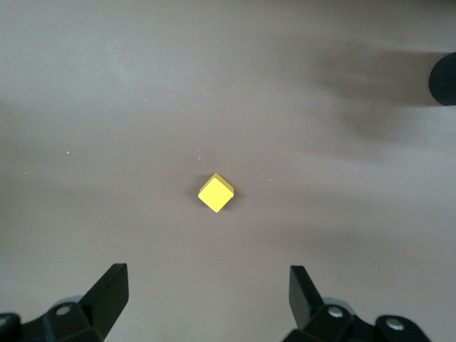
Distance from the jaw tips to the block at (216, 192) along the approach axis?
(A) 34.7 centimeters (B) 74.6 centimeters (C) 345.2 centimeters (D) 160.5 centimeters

A

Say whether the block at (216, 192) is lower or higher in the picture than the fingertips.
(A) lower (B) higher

B

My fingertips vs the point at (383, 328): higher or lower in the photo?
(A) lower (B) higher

B

